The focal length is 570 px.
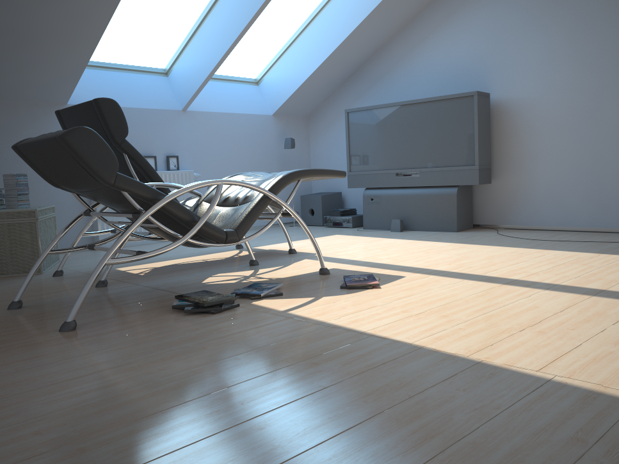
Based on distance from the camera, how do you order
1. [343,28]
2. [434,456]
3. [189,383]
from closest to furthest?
[434,456] → [189,383] → [343,28]

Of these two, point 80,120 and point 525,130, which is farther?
point 525,130

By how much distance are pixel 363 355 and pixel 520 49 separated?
15.7 feet

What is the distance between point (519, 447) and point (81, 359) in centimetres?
162

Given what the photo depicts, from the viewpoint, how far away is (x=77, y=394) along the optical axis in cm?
183

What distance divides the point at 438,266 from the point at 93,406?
8.89ft

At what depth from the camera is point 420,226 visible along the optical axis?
20.6ft

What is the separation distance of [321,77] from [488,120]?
2251mm

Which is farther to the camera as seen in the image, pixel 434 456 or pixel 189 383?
pixel 189 383

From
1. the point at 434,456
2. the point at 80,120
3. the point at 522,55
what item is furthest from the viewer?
the point at 522,55

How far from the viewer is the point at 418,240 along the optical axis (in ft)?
17.8

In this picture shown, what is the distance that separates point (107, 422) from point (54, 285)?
257 cm

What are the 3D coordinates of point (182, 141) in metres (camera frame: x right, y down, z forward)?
(-1.49, -1.07, 6.66)

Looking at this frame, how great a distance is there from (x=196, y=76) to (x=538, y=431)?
18.8 ft

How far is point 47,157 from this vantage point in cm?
292

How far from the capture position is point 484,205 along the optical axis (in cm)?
626

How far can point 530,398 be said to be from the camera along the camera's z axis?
1.63 m

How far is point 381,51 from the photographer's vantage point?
7.05m

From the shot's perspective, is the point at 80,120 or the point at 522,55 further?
the point at 522,55

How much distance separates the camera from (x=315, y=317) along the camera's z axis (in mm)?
2673

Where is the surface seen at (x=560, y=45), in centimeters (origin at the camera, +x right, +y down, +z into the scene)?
(244, -182, 551)

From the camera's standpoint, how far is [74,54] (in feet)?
16.8

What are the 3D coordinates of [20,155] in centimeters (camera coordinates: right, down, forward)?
(-160, -42, 314)
